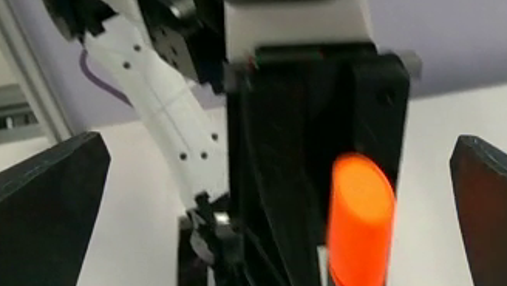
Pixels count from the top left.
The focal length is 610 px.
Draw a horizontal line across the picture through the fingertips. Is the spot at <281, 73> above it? yes
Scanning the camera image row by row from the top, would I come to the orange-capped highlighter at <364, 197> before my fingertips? no
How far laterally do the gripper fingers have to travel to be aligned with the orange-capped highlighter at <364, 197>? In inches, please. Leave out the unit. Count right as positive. +0.9
